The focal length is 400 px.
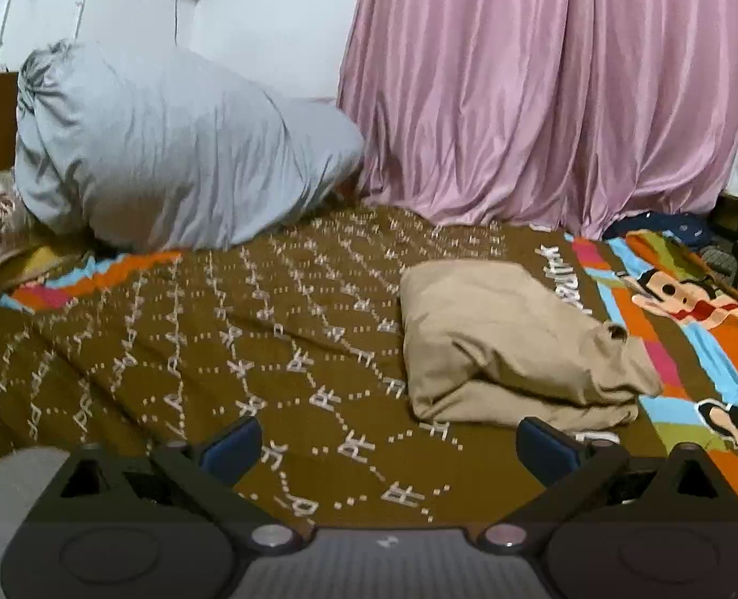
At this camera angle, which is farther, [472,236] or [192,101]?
[472,236]

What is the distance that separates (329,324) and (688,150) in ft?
5.321

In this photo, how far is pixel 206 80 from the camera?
0.770 m

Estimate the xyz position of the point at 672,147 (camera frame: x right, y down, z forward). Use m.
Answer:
(1.180, -0.629, 1.148)

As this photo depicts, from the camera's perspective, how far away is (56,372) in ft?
1.051

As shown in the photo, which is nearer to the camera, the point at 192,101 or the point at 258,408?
the point at 258,408

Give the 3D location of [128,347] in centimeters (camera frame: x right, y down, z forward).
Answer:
(-28.5, 5.2, 40.7)

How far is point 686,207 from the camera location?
47.66 inches

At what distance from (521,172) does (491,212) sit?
217 mm

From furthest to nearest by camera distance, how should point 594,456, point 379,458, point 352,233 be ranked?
point 352,233
point 379,458
point 594,456

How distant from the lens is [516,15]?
1.040m

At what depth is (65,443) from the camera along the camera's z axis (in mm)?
237

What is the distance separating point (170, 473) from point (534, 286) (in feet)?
1.802

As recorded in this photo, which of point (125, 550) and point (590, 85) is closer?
point (125, 550)

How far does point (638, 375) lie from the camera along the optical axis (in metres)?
0.327

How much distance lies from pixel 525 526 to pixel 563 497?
0.047 ft

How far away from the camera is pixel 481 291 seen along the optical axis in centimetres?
45.0

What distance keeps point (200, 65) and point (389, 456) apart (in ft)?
3.158

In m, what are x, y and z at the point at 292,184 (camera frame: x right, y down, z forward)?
(-0.185, -0.275, 0.916)

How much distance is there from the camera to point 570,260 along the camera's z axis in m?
0.937

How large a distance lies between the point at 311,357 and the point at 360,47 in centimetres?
133.1

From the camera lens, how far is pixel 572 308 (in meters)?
0.489

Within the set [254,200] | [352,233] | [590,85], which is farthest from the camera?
[590,85]
